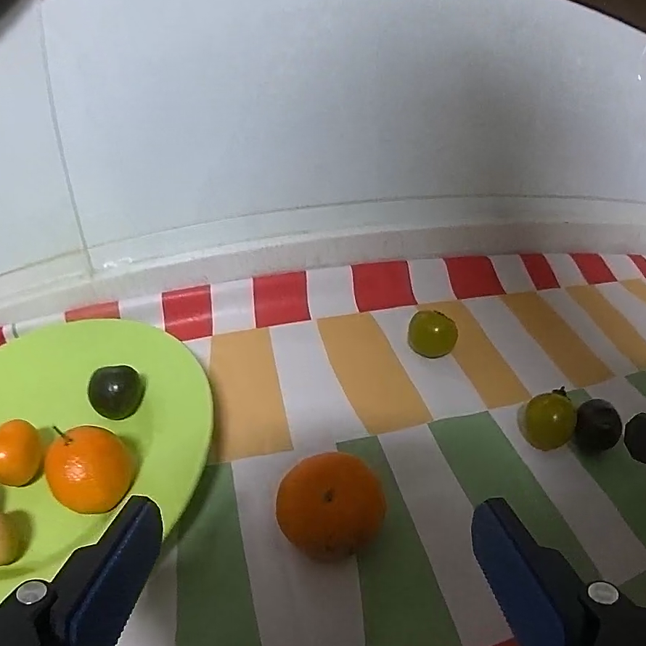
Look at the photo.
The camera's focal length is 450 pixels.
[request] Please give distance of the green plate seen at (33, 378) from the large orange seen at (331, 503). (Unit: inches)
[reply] ~8.5 in.
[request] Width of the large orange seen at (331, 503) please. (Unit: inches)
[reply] ~1.5 in.
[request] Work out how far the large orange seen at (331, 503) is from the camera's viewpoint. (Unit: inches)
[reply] ~6.0 in.
